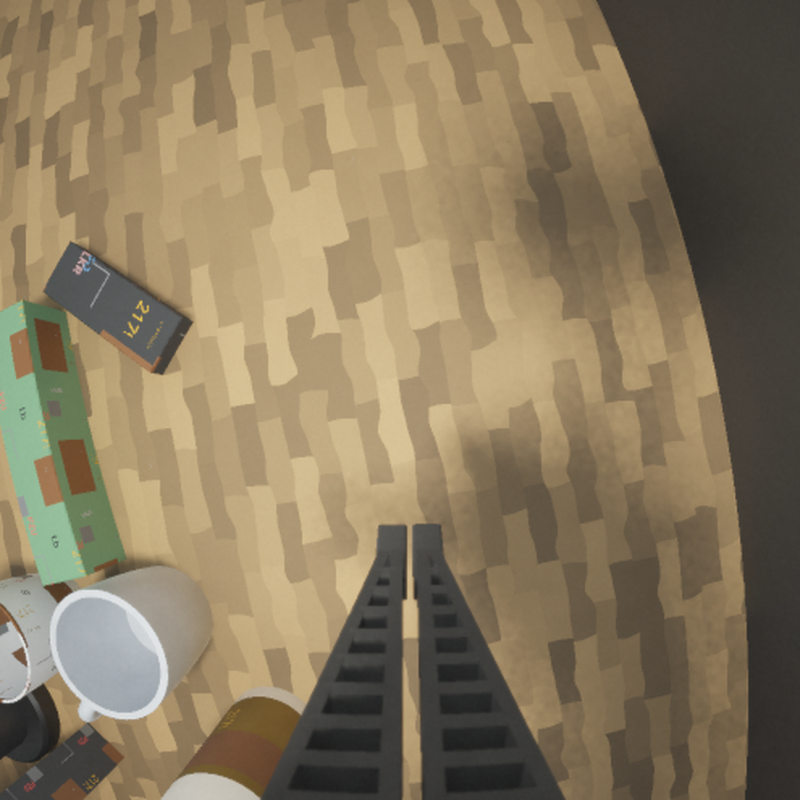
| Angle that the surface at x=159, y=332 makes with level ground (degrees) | 0 degrees |
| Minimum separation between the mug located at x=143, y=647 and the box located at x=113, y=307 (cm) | 11.7cm |
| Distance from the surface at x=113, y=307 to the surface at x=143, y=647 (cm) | 21.7cm |
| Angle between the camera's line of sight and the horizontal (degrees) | 86 degrees |
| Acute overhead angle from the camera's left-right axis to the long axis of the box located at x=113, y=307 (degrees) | 32 degrees |
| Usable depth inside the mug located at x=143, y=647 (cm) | 7.3cm |
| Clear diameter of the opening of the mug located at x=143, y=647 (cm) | 6.7cm |
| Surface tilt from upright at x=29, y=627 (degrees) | 0 degrees |
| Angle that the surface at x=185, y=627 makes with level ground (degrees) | 87 degrees |
